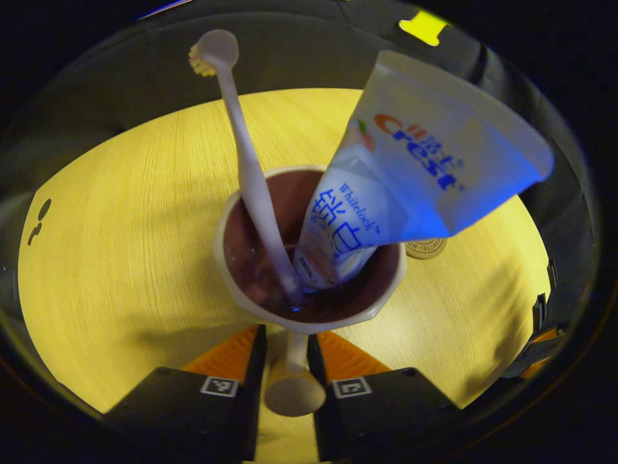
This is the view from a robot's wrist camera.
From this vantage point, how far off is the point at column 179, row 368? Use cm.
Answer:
10.7
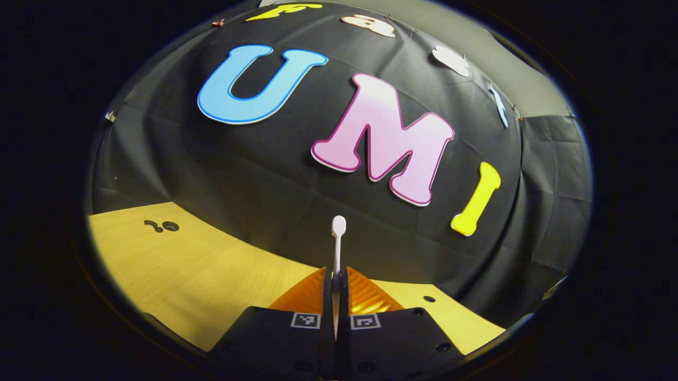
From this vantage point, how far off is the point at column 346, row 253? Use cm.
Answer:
44.4
